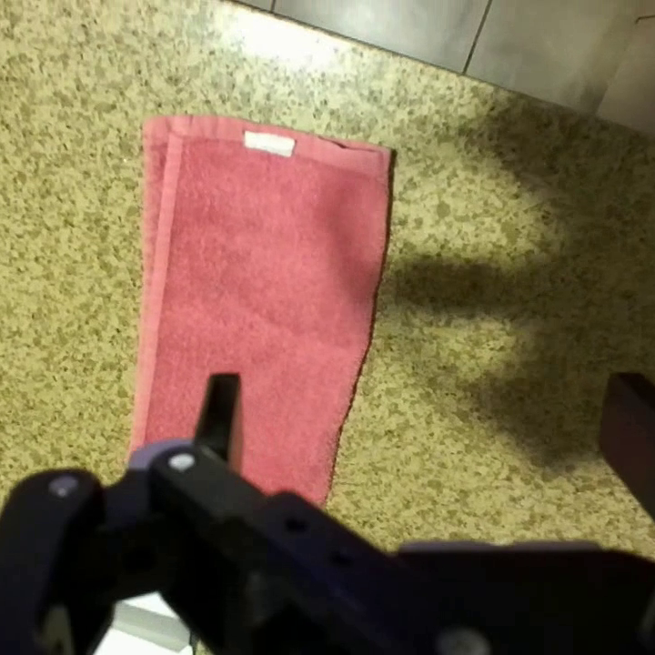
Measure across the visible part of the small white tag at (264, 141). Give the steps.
Actual size ≈ 3.0 cm
Edge pixels: (244, 137), (293, 148)
Size in pixels = √((293 - 244)² + (148 - 137)²) = 50 px
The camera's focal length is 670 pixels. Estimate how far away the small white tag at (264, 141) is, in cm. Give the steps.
Depth = focal length × actual size / size in pixels = 670 × 3.0 / 50 = 40.2 cm
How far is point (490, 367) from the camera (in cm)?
42.1
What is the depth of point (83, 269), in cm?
44.0
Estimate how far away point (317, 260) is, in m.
0.41
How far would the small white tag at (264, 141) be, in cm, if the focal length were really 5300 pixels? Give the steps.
Depth = focal length × actual size / size in pixels = 5300 × 3.0 / 50 = 318.0 cm
